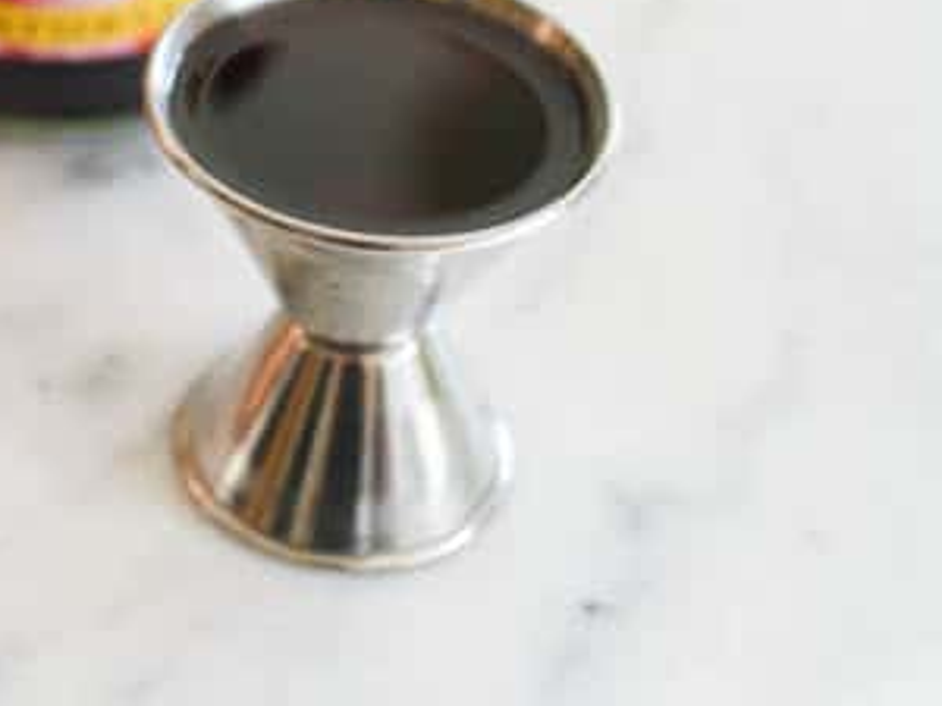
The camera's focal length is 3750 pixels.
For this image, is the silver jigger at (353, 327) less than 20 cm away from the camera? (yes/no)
no
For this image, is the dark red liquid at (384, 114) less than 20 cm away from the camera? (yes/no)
no
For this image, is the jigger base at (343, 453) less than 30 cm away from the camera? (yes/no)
no
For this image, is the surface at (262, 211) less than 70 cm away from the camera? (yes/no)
yes
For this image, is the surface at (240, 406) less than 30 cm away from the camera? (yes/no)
no
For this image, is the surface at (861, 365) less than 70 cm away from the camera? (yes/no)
yes
